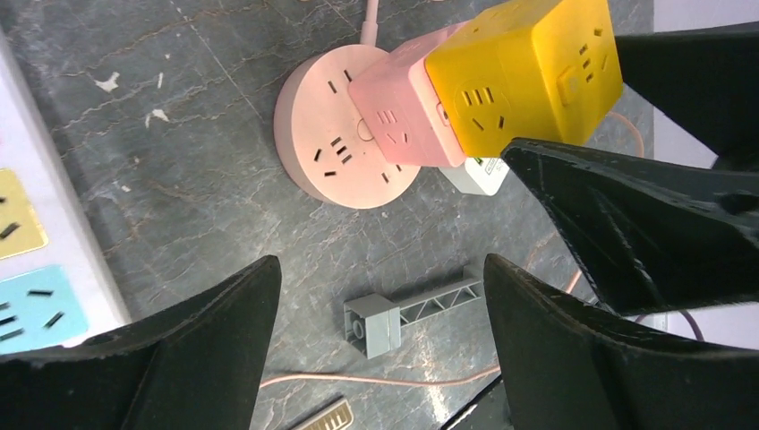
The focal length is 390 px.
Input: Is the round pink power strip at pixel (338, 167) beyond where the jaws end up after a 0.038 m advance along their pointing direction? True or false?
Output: true
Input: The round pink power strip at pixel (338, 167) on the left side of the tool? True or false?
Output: true
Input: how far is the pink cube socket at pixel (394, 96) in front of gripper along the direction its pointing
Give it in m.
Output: 0.094 m in the pointing direction.
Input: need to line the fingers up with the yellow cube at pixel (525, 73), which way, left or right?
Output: Right, I think.
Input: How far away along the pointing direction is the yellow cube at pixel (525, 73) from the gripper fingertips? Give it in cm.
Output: 5.7 cm from the fingertips.
